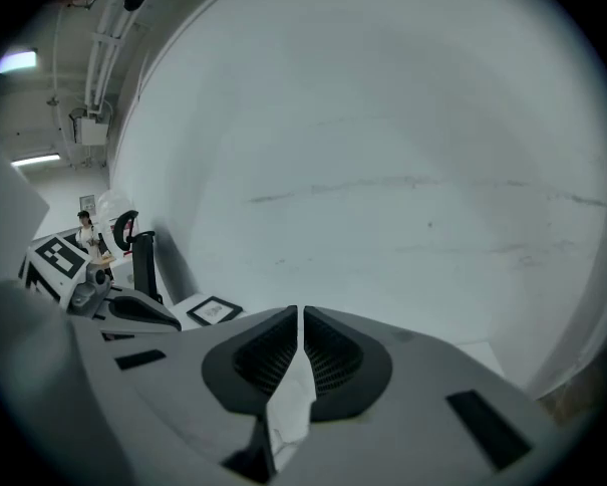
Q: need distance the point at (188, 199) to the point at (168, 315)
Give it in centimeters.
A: Roughly 40.8 cm in a straight line.
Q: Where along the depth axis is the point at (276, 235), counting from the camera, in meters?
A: Roughly 0.303 m.
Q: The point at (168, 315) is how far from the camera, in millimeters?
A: The point at (168, 315) sits about 140 mm away.
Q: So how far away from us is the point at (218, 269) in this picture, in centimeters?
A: Roughly 42.4 cm from the viewpoint.
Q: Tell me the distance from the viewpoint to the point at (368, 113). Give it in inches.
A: Around 7.0 in.
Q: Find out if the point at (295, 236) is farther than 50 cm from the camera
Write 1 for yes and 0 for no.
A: 0
